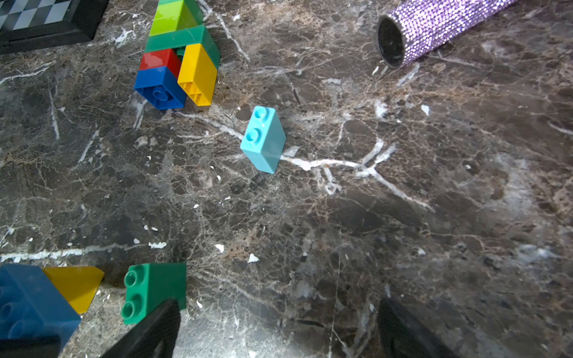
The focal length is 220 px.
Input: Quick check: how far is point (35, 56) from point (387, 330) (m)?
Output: Approximately 0.519 m.
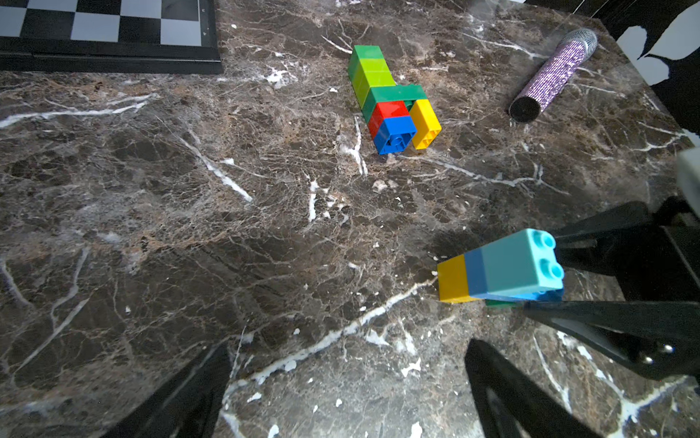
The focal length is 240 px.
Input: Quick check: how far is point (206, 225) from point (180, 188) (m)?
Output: Approximately 0.038 m.
